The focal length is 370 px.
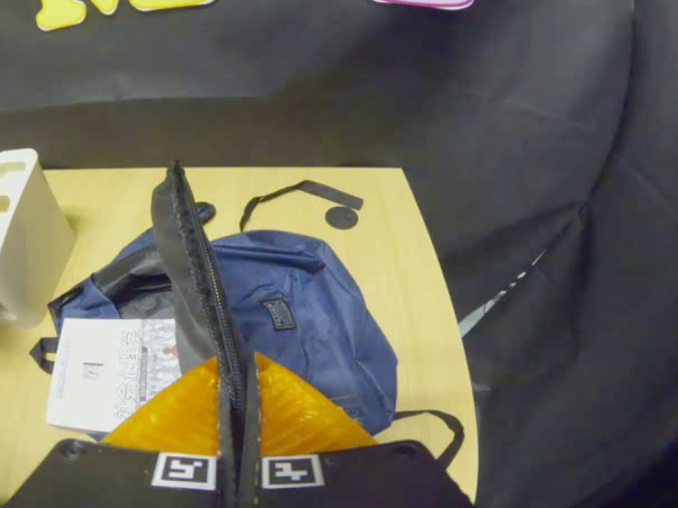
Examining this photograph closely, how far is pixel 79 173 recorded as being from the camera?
2.053 feet

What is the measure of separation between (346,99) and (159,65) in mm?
329

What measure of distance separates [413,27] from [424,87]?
11.8 cm

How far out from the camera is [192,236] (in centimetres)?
15.7

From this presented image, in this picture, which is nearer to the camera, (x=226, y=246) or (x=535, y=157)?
(x=226, y=246)

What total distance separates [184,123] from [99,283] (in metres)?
0.363

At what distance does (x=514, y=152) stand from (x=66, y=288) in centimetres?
81.3

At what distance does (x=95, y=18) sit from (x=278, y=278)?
1.911 feet

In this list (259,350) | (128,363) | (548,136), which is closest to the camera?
(128,363)

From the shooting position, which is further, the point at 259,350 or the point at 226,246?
the point at 226,246

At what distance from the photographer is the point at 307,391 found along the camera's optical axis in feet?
0.385

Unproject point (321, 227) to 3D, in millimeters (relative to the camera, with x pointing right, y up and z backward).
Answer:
(-29, 49, -591)

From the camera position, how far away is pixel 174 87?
1.646ft

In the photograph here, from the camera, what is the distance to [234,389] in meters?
0.113

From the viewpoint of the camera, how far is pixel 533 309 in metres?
0.822

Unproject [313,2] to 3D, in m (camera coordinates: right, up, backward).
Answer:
(-0.011, 0.399, -0.398)

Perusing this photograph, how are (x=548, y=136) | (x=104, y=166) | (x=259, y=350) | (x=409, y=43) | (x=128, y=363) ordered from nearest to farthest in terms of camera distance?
1. (x=128, y=363)
2. (x=259, y=350)
3. (x=409, y=43)
4. (x=548, y=136)
5. (x=104, y=166)

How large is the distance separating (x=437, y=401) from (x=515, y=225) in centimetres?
49.7

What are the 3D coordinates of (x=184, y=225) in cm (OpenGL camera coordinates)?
(-7.3, 1.5, -16.1)

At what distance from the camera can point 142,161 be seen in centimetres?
63.7

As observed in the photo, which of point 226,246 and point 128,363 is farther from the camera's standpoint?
point 226,246

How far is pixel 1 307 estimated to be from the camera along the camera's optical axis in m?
0.335

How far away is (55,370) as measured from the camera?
0.970 feet
